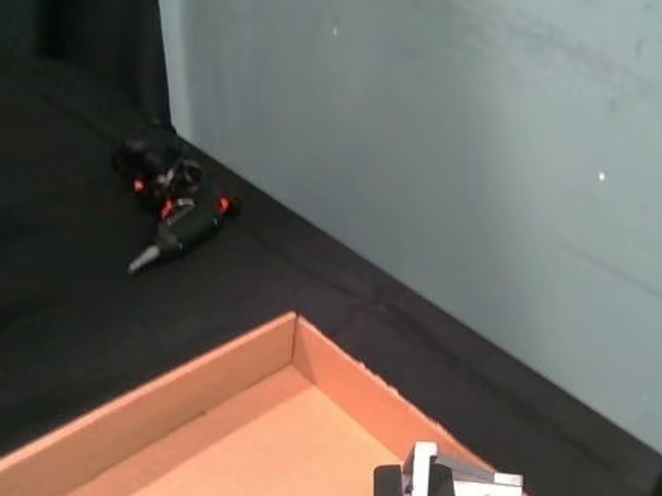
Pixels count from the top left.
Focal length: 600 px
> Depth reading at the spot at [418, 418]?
Roughly 311 mm from the viewpoint.
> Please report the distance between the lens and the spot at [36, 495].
That's 275 mm.
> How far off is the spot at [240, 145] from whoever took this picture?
Somewhere near 1036 mm.
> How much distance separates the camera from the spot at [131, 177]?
Its depth is about 515 mm.
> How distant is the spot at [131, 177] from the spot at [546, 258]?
Best guess: 449 mm.
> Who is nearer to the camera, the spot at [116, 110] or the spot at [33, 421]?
The spot at [33, 421] is nearer.
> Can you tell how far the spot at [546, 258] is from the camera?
It's about 669 mm away.
